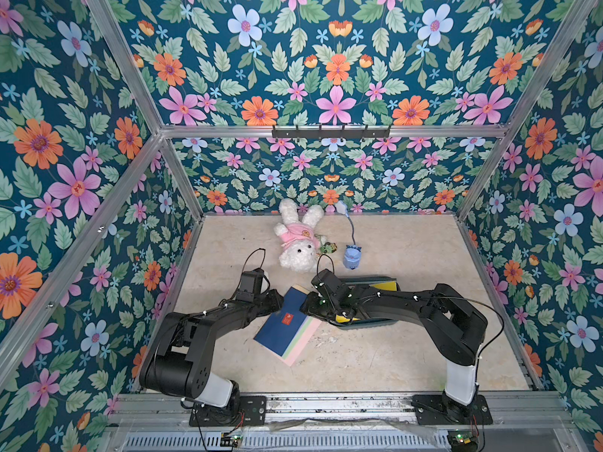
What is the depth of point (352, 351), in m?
0.858
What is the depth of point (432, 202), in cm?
121.7
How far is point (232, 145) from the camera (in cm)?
100.2
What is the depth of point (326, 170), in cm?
109.1
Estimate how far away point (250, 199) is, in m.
1.202
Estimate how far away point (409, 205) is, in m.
1.240
